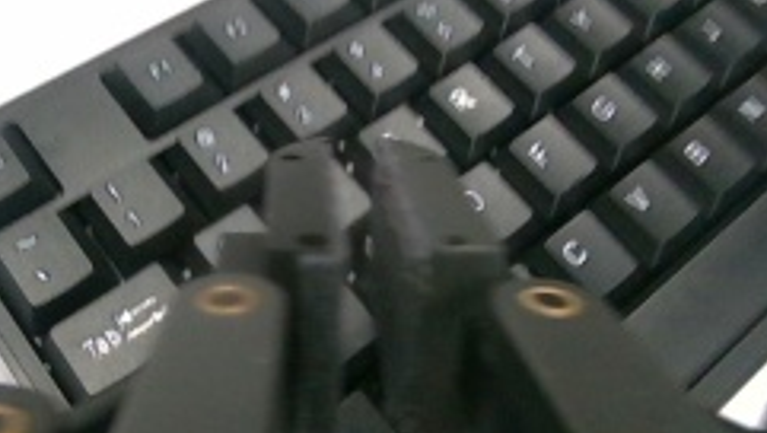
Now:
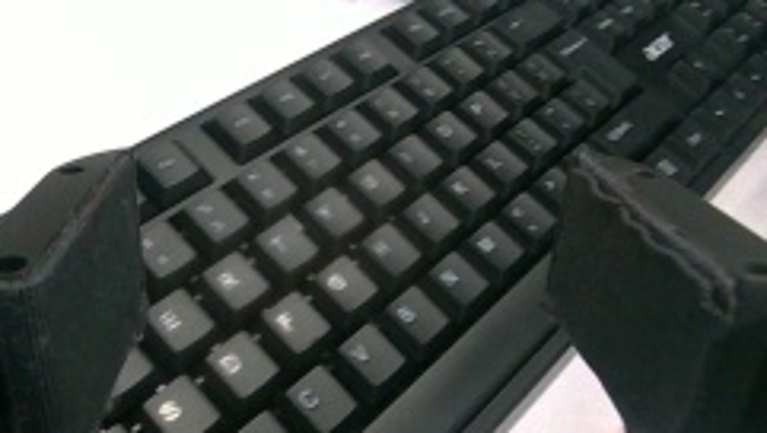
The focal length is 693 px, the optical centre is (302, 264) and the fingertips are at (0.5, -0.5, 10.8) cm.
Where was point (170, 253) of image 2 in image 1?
[386, 61]
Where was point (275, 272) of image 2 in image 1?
[521, 92]
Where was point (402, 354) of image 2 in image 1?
[693, 205]
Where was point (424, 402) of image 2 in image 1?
[716, 273]
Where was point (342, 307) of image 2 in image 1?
[610, 140]
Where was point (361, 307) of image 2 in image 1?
[635, 142]
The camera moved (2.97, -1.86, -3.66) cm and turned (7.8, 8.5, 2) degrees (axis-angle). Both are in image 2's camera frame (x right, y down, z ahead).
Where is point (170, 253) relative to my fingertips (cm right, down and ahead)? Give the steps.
In image 1: (386, 61)
Lens distortion: small
With the camera's turn undone = (386, 61) rotated by (-7.8, -8.5, -2) degrees = (276, 160)
Disparity in x = 276 - 170 = 106 px
Pixels from centre = 276 - 302 = -26 px
Depth = (focal length * move right - pixels from centre * move ahead) / disparity = (693 * 2.97 - (-26) * (-3.66)) / 106 = (2058.21 - 95.16) / 106 = 1963.05 / 106 = 18.5 cm
Right of the camera = (x - centre x) * depth / focal length = (170 - 302) * 18.5 / 693 = -3.5 cm
Down from the camera = (y - centre y) * depth / focal length = (253 - 264) * 18.5 / 693 = -0.3 cm
Offset = (right, down, depth) - fingertips = (-3.5, -0.3, 18.5) - (0.5, -0.5, 10.8) = (-4.0, 0.2, 7.7) cm
Between the fingers? no
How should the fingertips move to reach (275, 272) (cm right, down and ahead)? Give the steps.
In image 1: (521, 92)
Lens distortion: small
With the camera's turn undone = (521, 92) rotated by (-7.8, -8.5, -2) degrees = (404, 188)
Disparity in x = 404 - 275 = 129 px
Pixels from centre = 404 - 302 = 102 px
Depth = (focal length * move right - pixels from centre * move ahead) / disparity = (693 * 2.97 - 102 * (-3.66)) / 129 = (2058.21 - (-373.32)) / 129 = 2431.53 / 129 = 18.8 cm
Right of the camera = (x - centre x) * depth / focal length = (275 - 302) * 18.8 / 693 = -0.7 cm
Down from the camera = (y - centre y) * depth / focal length = (272 - 264) * 18.8 / 693 = 0.2 cm
Offset = (right, down, depth) - fingertips = (-0.7, 0.2, 18.8) - (0.5, -0.5, 10.8) = (-1.2, 0.7, 8.0) cm
Between the fingers? no
